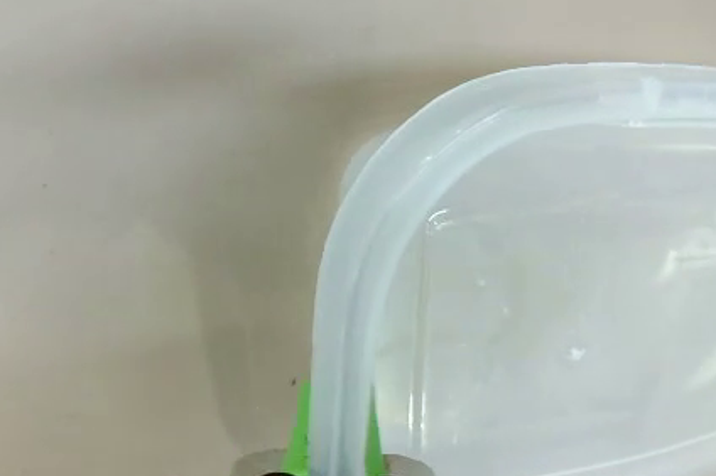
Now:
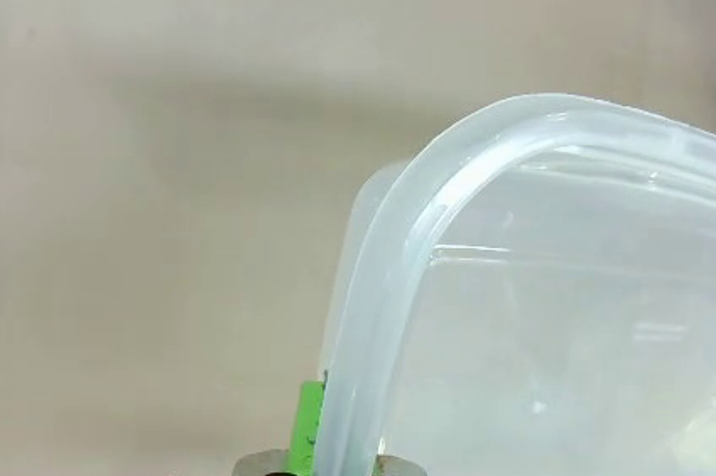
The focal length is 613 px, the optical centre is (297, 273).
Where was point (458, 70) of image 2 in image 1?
out of view
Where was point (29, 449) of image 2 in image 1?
out of view
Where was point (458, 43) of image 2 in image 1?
out of view
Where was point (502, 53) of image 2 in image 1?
out of view
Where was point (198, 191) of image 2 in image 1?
out of view
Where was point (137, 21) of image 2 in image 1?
out of view
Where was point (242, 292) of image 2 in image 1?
out of view
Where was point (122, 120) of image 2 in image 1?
out of view
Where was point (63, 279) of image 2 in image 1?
out of view
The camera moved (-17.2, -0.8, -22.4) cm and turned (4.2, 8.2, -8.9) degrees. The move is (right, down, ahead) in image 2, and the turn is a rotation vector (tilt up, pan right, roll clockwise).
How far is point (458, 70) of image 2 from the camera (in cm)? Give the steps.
Match in image 1: out of view, so can't triangulate
Estimated depth ≈ 35.1 cm
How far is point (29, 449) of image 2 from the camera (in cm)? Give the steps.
Match in image 1: out of view, so can't triangulate
Estimated depth ≈ 35.6 cm
